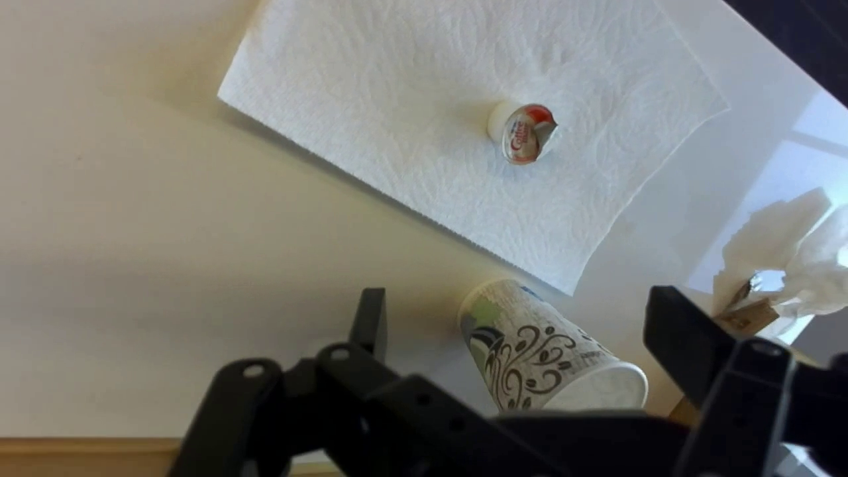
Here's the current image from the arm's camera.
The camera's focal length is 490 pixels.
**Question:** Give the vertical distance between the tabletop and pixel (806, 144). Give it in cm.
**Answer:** Pixel (806, 144) is 0.0 centimeters above the tabletop.

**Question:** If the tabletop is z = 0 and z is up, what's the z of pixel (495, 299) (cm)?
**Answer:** Pixel (495, 299) is 2.1 centimeters above the tabletop.

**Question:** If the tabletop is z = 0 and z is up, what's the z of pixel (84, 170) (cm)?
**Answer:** Pixel (84, 170) is 0.0 centimeters above the tabletop.

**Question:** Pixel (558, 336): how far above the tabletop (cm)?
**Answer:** Pixel (558, 336) is 7.8 centimeters above the tabletop.

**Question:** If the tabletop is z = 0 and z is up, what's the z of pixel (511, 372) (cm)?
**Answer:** Measured up from the tabletop, pixel (511, 372) is at 7.9 centimeters.

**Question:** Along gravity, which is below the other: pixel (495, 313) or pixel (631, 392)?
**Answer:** The one that's lower is pixel (495, 313).

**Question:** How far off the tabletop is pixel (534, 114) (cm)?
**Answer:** Measured up from the tabletop, pixel (534, 114) is at 2.6 centimeters.

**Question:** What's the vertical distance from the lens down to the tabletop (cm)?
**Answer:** The camera is 24.7 centimeters above the tabletop.

